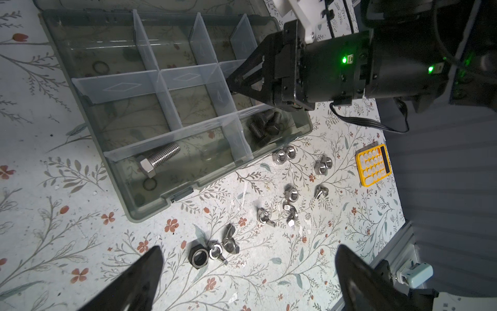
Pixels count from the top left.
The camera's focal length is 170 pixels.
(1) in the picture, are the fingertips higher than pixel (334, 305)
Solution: yes
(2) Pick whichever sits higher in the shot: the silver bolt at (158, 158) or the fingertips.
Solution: the silver bolt at (158, 158)
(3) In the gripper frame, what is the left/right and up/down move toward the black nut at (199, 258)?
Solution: 6.3 centimetres left; 12.8 centimetres down
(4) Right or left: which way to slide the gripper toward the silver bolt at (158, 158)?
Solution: left
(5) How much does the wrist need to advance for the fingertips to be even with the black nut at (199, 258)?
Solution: 8.8 centimetres
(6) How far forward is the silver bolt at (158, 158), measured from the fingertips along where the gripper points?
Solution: 12.8 centimetres
